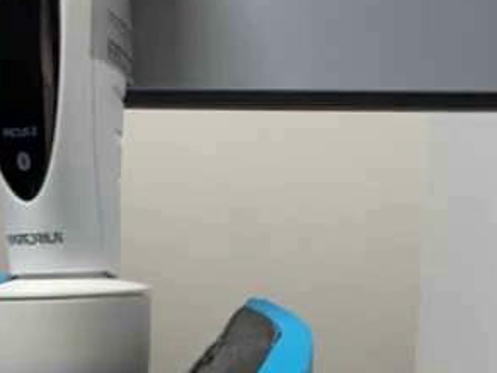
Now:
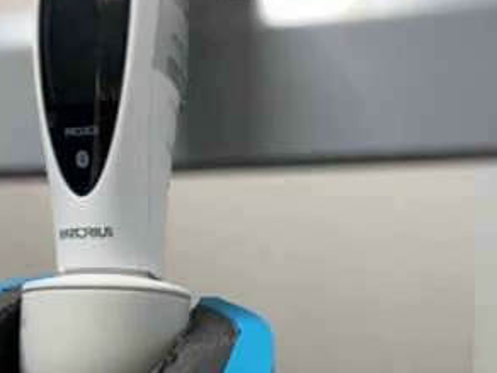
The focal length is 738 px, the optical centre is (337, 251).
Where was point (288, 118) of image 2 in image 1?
[228, 49]
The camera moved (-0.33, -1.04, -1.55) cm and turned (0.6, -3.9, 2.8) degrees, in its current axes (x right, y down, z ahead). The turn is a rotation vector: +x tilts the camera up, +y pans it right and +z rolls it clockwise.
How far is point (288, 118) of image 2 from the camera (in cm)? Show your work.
Same point in image 1: (228, 49)
Lens distortion: small
Without the rotation = (228, 49) rotated by (-0.6, 3.9, -2.8) degrees = (270, 63)
Disparity in y = 63 - 118 = -55 px
Pixels from centre = 63 - 251 = -188 px
Depth = (focal length * move down - pixels from centre * move ahead) / disparity = (738 * (-1.04) - (-188) * (-1.55)) / (-55) = (-767.52 - 291.4) / (-55) = -1058.92 / (-55) = 19.3 cm
